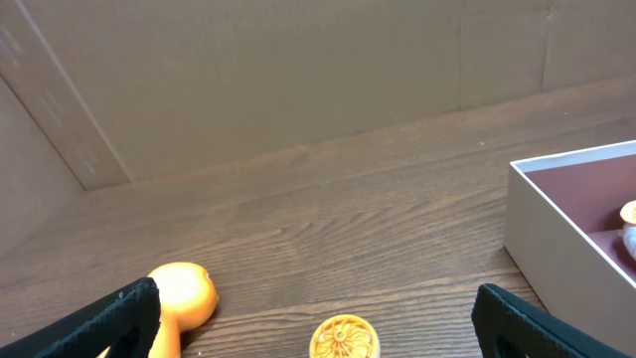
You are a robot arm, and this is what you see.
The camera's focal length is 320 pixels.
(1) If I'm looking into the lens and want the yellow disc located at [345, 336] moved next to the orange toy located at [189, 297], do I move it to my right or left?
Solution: Right
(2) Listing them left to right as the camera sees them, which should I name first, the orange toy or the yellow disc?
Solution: The orange toy
